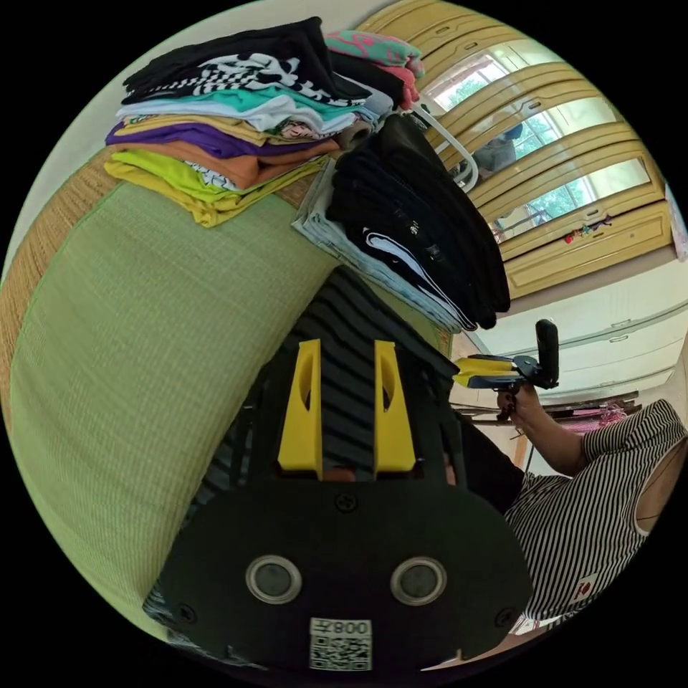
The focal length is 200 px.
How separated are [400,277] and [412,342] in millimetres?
143

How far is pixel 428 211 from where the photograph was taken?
0.892ft

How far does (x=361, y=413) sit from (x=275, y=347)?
18.0cm

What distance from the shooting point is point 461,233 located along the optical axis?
0.967 ft

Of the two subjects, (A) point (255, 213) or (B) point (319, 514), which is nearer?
(B) point (319, 514)

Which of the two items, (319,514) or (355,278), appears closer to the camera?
(319,514)

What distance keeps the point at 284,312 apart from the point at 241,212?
0.731 feet

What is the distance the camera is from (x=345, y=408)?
32.3cm

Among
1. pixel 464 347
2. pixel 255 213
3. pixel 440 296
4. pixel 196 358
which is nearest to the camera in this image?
pixel 196 358

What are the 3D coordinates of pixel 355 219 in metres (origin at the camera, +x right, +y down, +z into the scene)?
(0.015, -0.221, 0.299)

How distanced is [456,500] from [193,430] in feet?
1.009

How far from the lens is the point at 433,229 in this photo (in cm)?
29.5

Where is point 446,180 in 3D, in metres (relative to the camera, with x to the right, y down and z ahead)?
(0.166, -0.279, 0.236)

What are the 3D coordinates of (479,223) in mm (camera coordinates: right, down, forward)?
(245, -233, 279)

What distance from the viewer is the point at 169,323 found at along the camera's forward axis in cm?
22.2

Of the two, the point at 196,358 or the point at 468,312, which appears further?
the point at 468,312

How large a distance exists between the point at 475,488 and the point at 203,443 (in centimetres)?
58.7

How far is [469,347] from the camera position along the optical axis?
2090 millimetres

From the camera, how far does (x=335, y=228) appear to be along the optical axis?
1.074 feet

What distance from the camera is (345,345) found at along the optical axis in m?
0.336

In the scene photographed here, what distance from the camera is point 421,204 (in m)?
0.265

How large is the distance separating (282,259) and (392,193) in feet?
0.717

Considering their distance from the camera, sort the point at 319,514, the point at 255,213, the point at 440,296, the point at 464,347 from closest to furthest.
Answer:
the point at 319,514, the point at 255,213, the point at 440,296, the point at 464,347
